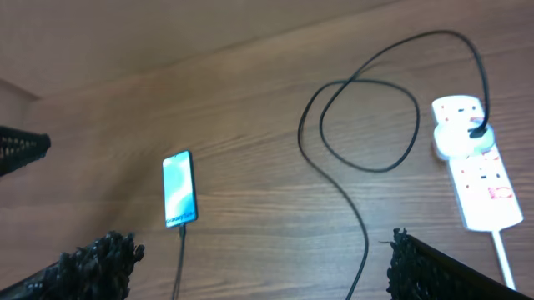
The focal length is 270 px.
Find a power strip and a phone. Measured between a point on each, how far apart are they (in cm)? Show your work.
Power strip: pixel (490, 209), depth ≈ 36.3 cm
Phone: pixel (178, 178), depth ≈ 59.0 cm
Offset in the image plane ≈ 49.2 cm
Depth offset = 59.0 − 36.3 = 22.7 cm
Distance = √(offset in the image plane² + depth offset²) = √(49.2² + 22.7²) = 54.2 cm
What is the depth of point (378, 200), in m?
0.441
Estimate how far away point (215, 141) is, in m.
0.601
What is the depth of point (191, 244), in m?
0.532
